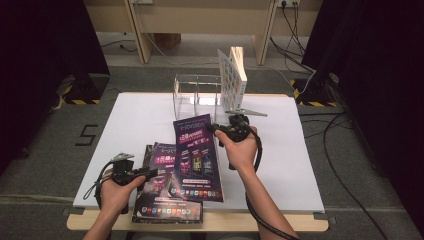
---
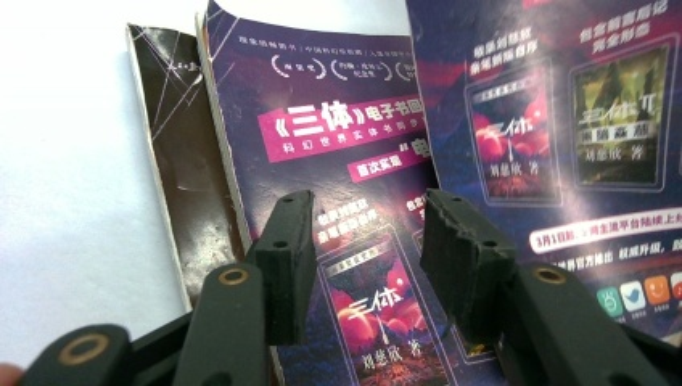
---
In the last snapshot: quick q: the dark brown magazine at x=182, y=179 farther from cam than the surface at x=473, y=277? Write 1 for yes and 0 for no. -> 1
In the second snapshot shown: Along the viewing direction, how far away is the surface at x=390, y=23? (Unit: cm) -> Around 25.1 centimeters
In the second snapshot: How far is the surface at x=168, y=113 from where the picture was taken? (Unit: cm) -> Around 14.6 centimeters
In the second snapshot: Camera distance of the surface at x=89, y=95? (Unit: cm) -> Around 14.5 centimeters
